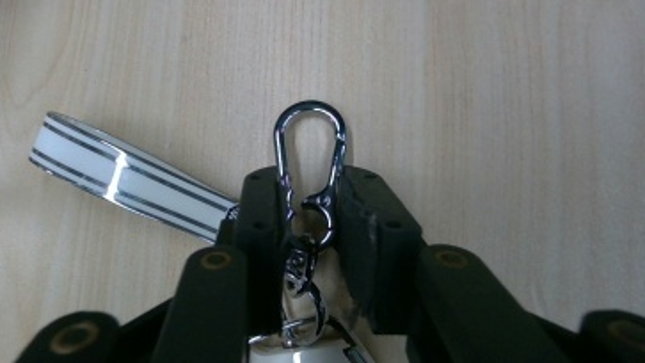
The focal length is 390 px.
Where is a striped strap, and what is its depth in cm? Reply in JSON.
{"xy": [79, 153], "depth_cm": 11.9}
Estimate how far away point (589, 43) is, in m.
0.105
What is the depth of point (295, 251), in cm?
9.5
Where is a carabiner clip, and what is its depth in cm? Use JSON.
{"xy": [318, 201], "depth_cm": 9.8}
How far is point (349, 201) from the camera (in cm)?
8.8
